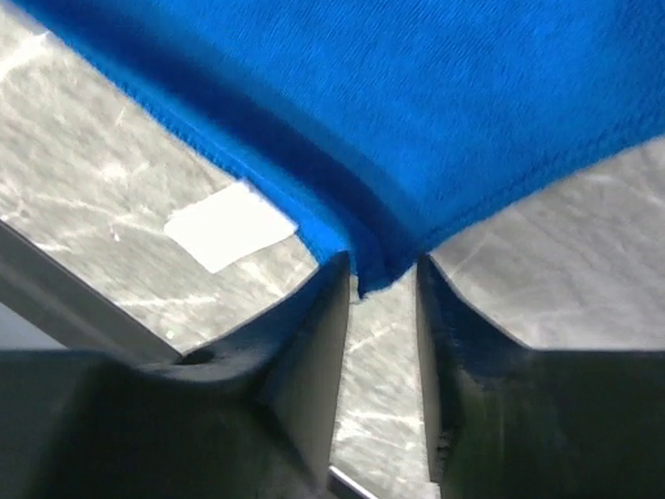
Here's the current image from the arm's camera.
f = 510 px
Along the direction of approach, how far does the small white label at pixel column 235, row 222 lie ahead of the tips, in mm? 37 millimetres
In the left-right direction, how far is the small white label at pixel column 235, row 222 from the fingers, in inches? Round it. Left by 2 inches
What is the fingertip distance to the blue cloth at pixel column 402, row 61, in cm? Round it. 6 centimetres
